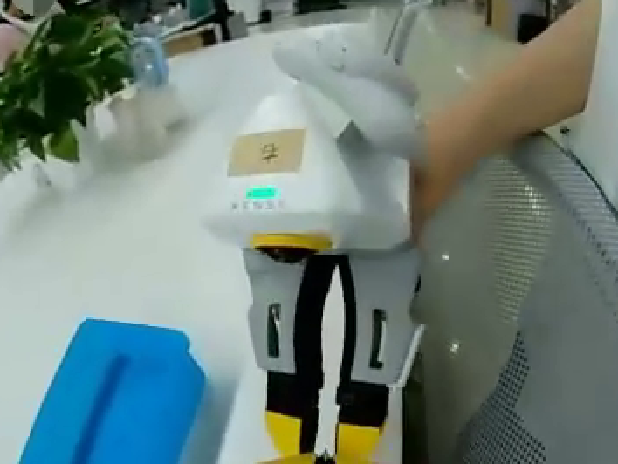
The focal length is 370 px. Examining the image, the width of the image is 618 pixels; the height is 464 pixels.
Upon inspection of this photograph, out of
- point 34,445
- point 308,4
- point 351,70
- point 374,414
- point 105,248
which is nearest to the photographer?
point 351,70

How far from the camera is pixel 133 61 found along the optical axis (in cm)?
61.9

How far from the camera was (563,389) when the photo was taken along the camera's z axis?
167 millimetres

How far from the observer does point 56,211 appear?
22.22 inches

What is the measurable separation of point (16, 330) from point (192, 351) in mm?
291

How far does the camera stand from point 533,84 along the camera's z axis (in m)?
0.186

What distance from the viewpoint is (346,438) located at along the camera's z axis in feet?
0.491

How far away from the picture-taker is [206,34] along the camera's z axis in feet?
7.060

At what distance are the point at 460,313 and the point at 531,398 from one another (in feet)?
0.304

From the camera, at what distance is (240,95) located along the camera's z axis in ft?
2.593

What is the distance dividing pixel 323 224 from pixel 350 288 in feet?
0.207

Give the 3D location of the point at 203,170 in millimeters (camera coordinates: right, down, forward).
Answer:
(-160, -96, 542)

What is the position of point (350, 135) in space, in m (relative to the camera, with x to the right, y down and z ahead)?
(0.012, -0.029, 0.106)

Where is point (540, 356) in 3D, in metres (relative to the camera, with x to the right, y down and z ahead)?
(0.150, 0.078, 0.195)

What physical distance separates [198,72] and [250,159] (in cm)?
115.2

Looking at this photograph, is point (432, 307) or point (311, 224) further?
point (432, 307)

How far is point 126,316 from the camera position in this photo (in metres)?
0.344

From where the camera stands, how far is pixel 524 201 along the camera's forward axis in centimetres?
23.0

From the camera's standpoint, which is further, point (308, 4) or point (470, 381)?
point (308, 4)

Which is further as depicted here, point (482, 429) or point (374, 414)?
point (482, 429)

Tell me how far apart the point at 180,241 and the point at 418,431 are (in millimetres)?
326

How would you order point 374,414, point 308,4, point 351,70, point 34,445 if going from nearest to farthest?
point 351,70, point 374,414, point 34,445, point 308,4

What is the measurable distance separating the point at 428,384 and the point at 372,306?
0.149 metres
